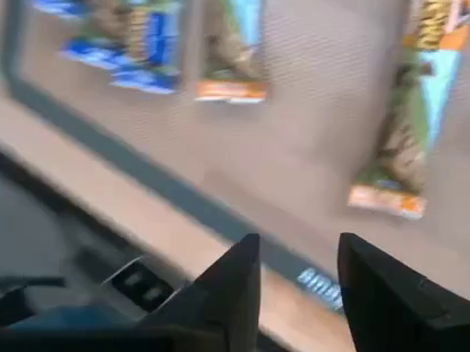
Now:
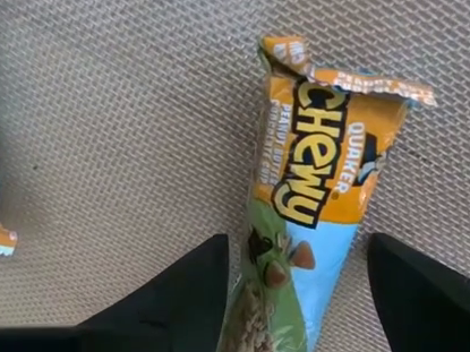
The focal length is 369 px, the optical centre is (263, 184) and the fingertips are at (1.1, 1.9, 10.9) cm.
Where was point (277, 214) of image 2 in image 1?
[415, 49]
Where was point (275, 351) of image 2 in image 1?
[412, 131]
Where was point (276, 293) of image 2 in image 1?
[413, 93]
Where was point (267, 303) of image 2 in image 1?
[408, 99]
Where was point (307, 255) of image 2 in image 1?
[433, 67]
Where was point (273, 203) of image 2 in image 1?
[413, 43]
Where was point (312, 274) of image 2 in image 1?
[435, 79]
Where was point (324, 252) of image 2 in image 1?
[443, 66]
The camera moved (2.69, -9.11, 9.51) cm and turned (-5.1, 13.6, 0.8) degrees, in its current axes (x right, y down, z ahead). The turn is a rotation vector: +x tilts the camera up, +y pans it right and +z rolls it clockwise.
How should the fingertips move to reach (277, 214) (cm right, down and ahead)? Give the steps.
Same point in image 1: (415, 49)
Lens distortion: small
Without the rotation = (415, 49) rotated by (5.1, -13.6, -0.8) degrees = (322, 19)
Disparity in y = 19 − 214 = -195 px
Pixels from centre = 19 − 184 = -165 px
Depth = (focal length × move down − pixels from centre × move ahead) ÷ disparity = (369 × (-9.11) − (-165) × 9.51) ÷ (-195) = (-3361.59 − (-1569.15)) ÷ (-195) = -1792.44 ÷ (-195) = 9.2 cm
Right of the camera = (x − centre x) × depth ÷ focal length = (277 − 263) × 9.2 ÷ 369 = 0.3 cm
Down from the camera = (y − centre y) × depth ÷ focal length = (214 − 184) × 9.2 ÷ 369 = 0.7 cm
From the fingertips = (right, down, depth) − fingertips = (0.3, 0.7, 9.2) − (1.1, 1.9, 10.9) = (-0.8, -1.2, -1.7) cm
Between the fingers? maybe
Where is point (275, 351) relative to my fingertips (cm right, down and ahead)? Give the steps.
Same point in image 1: (412, 131)
Lens distortion: small
Without the rotation = (412, 131) rotated by (5.1, -13.6, -0.8) degrees = (318, 100)
Disparity in y = 100 − 351 = -251 px
Pixels from centre = 100 − 184 = -84 px
Depth = (focal length × move down − pixels from centre × move ahead) ÷ disparity = (369 × (-9.11) − (-84) × 9.51) ÷ (-251) = (-3361.59 − (-798.84)) ÷ (-251) = -2562.75 ÷ (-251) = 10.2 cm
Right of the camera = (x − centre x) × depth ÷ focal length = (275 − 263) × 10.2 ÷ 369 = 0.3 cm
Down from the camera = (y − centre y) × depth ÷ focal length = (351 − 184) × 10.2 ÷ 369 = 4.6 cm
From the fingertips = (right, down, depth) − fingertips = (0.3, 4.6, 10.2) − (1.1, 1.9, 10.9) = (-0.8, 2.7, -0.7) cm
Between the fingers? no
